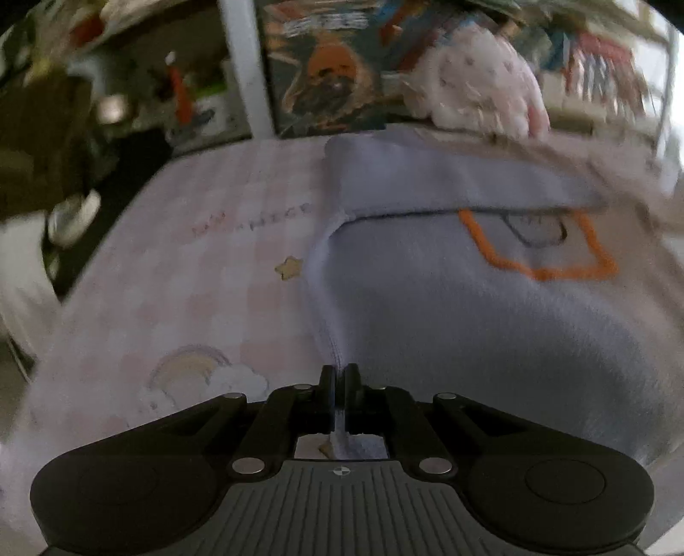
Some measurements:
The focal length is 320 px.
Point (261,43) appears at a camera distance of 14.1 inches.
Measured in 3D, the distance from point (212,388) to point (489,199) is 11.0 inches.
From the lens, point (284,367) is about 7.4 inches away.
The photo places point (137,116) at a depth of 18.4 inches.
